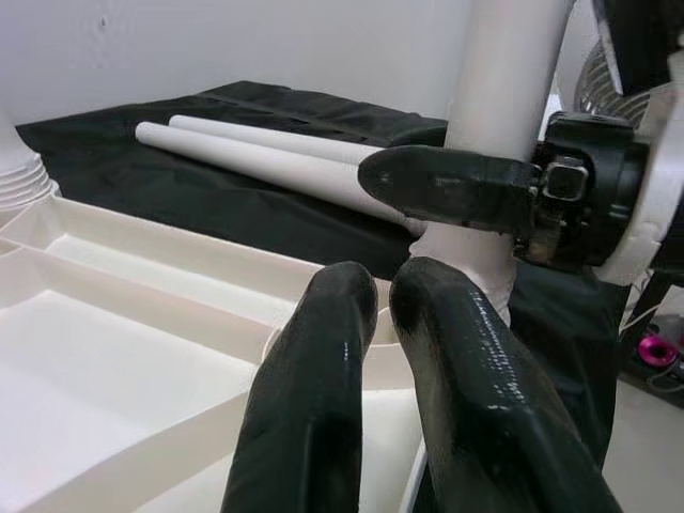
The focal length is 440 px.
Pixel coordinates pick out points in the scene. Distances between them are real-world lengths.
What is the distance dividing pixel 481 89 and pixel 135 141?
1.338ft

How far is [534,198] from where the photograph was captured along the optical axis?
160 millimetres

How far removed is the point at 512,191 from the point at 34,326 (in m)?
0.269

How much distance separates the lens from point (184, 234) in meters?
0.281

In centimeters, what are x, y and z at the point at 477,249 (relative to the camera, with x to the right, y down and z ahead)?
(5.9, -0.2, 19.0)

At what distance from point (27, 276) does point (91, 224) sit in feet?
0.178

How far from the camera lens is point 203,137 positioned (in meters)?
0.431

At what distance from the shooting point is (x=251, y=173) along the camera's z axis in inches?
15.90

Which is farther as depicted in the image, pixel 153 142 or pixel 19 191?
pixel 153 142

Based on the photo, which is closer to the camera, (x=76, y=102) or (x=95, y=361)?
(x=95, y=361)

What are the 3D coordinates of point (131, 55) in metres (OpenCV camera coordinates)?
(-0.265, -0.247, 0.526)

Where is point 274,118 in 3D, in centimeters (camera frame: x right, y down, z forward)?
(-9.1, -17.4, 54.9)

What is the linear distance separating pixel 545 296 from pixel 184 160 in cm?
35.5

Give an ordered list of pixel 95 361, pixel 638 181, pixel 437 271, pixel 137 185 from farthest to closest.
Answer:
1. pixel 137 185
2. pixel 95 361
3. pixel 638 181
4. pixel 437 271

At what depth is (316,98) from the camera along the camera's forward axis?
2.057ft

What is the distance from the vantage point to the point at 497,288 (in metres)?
0.198

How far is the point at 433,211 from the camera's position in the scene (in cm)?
17.9

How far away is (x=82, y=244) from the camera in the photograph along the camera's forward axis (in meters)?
0.305

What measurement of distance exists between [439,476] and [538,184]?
12.6 centimetres

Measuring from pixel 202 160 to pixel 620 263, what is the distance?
38.4 cm

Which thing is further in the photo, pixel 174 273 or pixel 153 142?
pixel 153 142

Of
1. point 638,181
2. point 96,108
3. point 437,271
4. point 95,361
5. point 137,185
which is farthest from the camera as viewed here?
point 96,108

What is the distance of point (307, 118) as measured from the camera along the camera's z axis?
0.556 m
